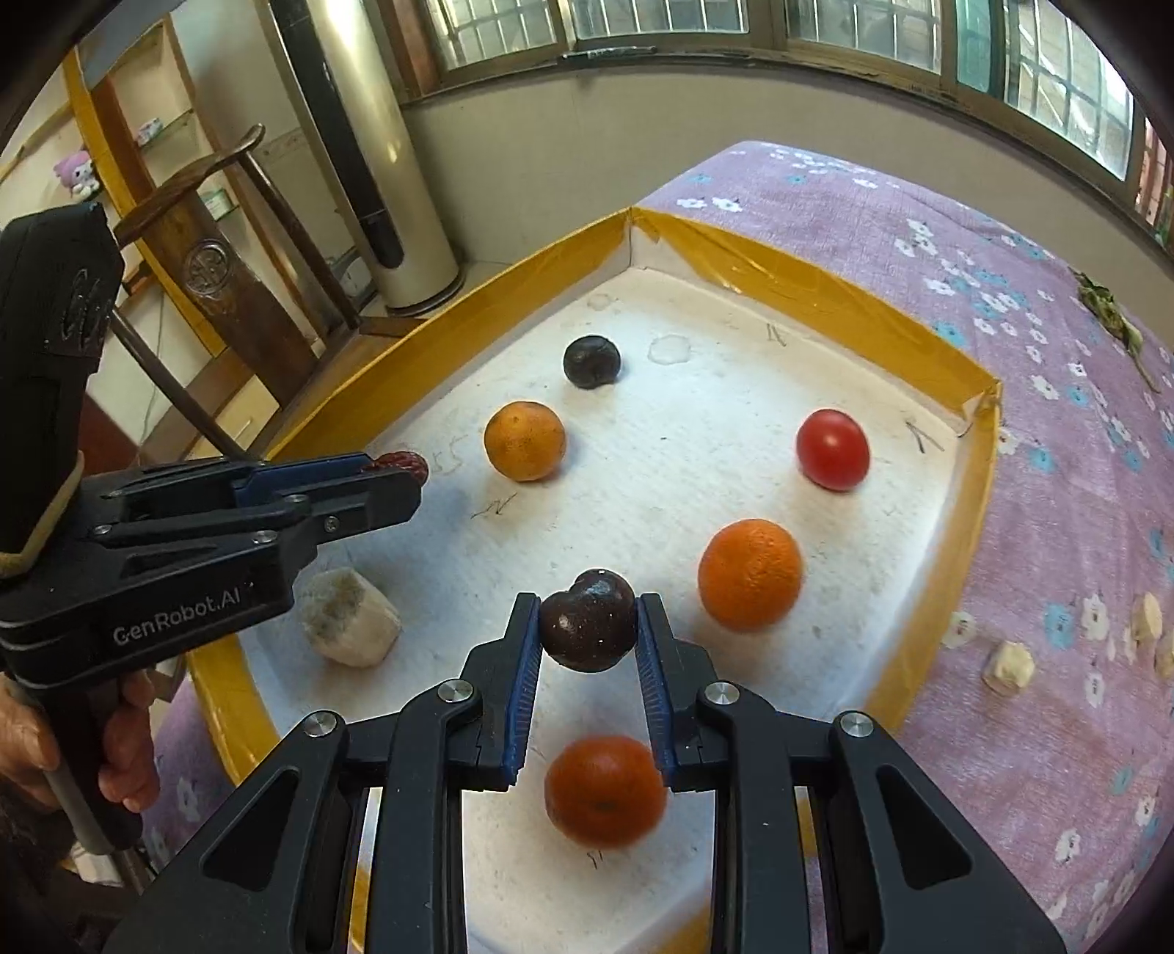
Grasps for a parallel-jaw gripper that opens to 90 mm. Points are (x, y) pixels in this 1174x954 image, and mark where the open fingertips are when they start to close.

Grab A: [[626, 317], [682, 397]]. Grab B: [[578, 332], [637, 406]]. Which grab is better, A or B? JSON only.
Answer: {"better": "B", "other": "misses"}

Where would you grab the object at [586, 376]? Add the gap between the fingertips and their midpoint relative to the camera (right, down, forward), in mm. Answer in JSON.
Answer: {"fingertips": [[572, 332], [617, 418]], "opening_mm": 64, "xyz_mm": [5, -56, 207]}

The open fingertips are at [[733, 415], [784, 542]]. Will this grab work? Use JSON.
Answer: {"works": false, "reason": "misses"}

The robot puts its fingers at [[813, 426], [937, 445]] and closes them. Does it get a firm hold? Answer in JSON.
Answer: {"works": false, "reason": "finger_hits_object"}

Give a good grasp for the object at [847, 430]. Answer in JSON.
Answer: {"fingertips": [[771, 430], [881, 497]]}

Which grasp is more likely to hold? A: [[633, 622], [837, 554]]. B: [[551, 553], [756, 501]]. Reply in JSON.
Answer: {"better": "A", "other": "misses"}

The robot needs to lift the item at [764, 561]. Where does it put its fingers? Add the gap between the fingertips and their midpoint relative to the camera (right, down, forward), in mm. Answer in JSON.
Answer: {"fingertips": [[675, 546], [812, 628]], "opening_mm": 56, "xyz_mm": [54, 33, 142]}

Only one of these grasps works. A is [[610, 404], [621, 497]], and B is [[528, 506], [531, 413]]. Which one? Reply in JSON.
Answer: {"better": "B", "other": "misses"}

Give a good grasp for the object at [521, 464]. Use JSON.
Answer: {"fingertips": [[521, 394], [550, 531]]}

